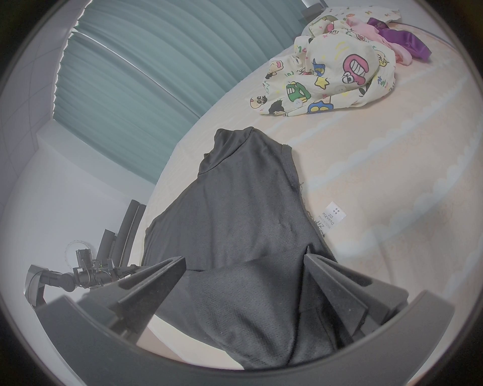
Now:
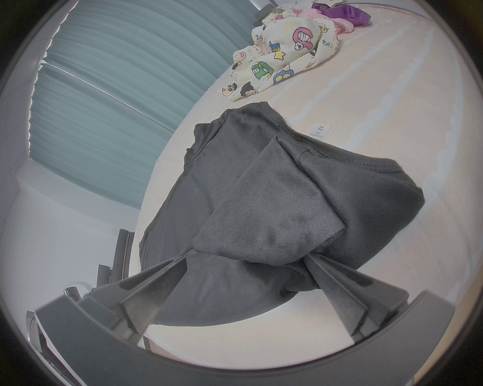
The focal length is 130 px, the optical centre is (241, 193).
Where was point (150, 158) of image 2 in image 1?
[172, 138]
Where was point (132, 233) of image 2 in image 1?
[142, 206]
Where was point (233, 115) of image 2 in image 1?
[255, 139]
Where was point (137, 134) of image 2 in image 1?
[164, 112]
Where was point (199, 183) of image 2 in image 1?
[207, 204]
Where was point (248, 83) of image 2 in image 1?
[280, 102]
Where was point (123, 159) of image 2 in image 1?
[146, 134]
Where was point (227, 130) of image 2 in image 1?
[245, 157]
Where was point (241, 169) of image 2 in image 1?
[246, 217]
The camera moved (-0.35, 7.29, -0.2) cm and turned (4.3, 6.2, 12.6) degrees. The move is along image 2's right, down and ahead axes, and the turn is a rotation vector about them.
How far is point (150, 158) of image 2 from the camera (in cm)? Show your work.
In image 1: (172, 138)
Lens distortion: too large to triangulate
Depth by eye ≈ 153.1 cm
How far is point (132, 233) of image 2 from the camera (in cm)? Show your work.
In image 1: (142, 206)
Lens distortion: too large to triangulate
Depth by eye ≈ 169.6 cm
